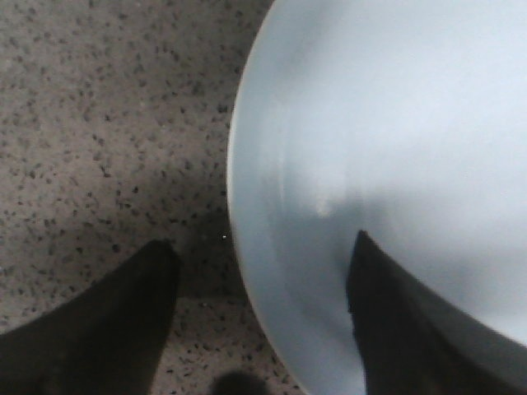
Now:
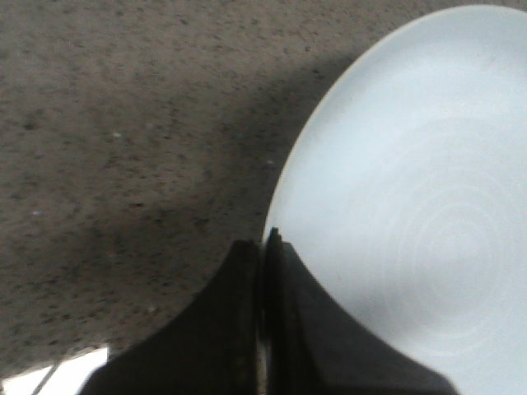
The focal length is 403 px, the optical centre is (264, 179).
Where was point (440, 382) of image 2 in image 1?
on the gripper
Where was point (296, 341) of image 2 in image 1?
on the gripper
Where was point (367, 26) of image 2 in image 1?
out of view
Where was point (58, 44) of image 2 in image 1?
out of view
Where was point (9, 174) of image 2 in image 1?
out of view
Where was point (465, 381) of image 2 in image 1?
out of view
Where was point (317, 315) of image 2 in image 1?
on the gripper
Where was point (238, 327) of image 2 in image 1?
on the gripper
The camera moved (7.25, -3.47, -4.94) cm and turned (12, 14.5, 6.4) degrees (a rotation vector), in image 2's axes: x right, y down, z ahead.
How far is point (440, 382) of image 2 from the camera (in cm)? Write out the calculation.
Match in image 1: it moves with the camera, so can't triangulate
Depth ≈ 5.9 cm
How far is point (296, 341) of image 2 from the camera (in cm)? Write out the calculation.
Match in image 1: it moves with the camera, so can't triangulate
Depth ≈ 7.2 cm
